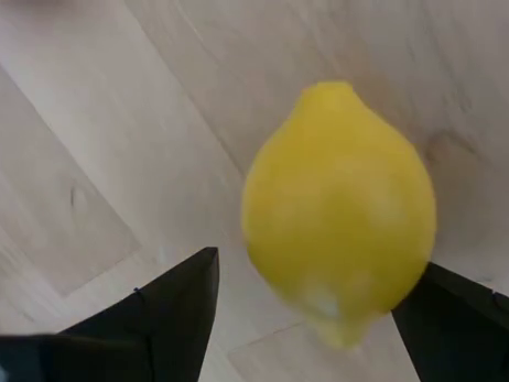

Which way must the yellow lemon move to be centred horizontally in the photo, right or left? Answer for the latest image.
left
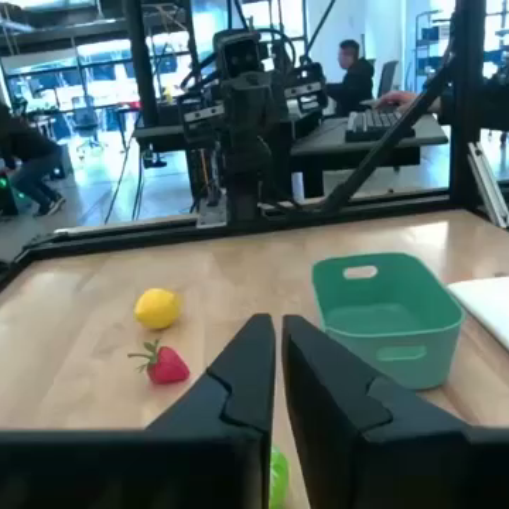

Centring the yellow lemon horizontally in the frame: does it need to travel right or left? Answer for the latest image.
right
